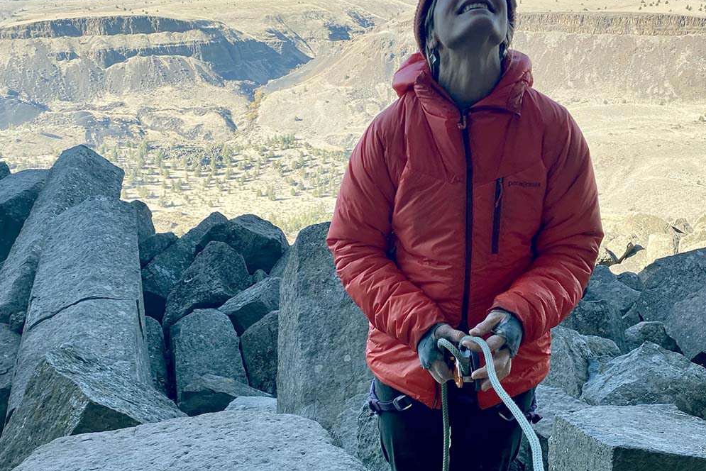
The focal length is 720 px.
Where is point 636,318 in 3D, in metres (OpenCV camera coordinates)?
(3.07, 0.90, 7.84)

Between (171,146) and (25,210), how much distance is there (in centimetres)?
5975

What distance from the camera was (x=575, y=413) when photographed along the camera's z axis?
3085 mm

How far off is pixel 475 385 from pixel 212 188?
49747mm

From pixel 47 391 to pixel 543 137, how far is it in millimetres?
2940

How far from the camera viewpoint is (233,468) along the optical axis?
2747mm

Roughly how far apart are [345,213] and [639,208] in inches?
1133

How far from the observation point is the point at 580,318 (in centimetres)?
634

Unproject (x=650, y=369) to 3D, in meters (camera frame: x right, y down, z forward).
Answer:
(1.73, 0.78, 4.21)

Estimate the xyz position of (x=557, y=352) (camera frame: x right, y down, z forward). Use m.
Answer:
(1.34, 0.76, 4.74)

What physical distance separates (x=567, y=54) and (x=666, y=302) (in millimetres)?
57722

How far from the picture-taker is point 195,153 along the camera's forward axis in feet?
201

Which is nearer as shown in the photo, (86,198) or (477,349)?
(477,349)

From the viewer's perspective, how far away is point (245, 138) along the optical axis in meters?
67.8

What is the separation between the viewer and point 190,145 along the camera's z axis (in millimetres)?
65593

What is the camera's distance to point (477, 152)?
2.20 meters

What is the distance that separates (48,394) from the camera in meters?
3.81

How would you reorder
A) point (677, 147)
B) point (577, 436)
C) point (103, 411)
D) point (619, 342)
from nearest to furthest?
1. point (577, 436)
2. point (103, 411)
3. point (619, 342)
4. point (677, 147)

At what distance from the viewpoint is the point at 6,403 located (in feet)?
16.1

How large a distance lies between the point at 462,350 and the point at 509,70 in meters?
0.87

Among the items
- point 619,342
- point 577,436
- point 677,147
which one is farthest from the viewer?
point 677,147

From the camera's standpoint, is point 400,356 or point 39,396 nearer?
point 400,356

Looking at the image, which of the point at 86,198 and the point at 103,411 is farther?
the point at 86,198
